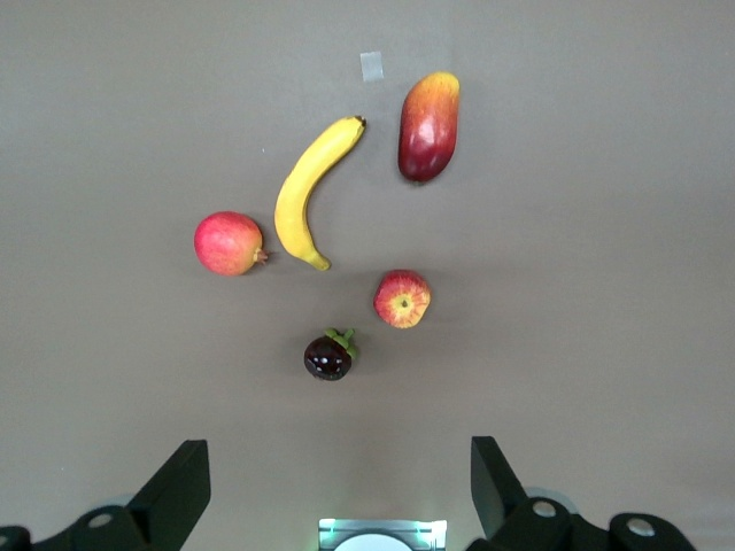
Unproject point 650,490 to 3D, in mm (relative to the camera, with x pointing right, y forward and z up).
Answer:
(412, 650, -310)

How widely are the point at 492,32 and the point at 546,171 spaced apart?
171mm

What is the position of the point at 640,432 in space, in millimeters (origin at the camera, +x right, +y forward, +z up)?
(381, 625, -215)

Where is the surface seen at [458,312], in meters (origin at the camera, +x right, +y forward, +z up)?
(0.116, 0.589, -0.043)

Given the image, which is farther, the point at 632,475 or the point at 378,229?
the point at 632,475

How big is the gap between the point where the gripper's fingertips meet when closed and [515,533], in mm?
80

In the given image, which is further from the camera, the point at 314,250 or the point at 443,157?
the point at 314,250

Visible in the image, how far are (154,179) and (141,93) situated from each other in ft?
0.33

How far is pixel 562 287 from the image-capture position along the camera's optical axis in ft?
1.89

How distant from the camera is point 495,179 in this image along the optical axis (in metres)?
0.54

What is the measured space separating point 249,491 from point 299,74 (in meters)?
0.60

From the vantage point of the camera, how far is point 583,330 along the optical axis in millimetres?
589

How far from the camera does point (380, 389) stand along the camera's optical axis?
622mm

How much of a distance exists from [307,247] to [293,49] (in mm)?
230

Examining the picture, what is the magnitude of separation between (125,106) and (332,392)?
17.77 inches

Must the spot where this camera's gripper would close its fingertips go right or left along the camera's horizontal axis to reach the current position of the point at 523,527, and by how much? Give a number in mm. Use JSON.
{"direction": "right", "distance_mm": 44}

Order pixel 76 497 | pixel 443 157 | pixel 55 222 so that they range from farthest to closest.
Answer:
pixel 76 497 → pixel 55 222 → pixel 443 157

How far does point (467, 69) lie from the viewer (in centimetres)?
51.3

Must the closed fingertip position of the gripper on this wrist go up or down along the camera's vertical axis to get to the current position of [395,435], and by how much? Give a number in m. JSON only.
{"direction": "down", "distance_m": 0.162}

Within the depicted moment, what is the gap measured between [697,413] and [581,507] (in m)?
0.21

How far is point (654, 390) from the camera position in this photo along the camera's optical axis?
608 mm

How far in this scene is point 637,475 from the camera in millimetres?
643

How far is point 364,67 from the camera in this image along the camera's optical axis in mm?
516

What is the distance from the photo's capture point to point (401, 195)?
553 millimetres

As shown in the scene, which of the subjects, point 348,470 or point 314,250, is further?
point 348,470

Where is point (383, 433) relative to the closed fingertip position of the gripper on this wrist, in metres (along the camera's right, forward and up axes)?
(0.027, 0.476, -0.158)

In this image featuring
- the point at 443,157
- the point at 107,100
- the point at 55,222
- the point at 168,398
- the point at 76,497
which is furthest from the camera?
the point at 76,497
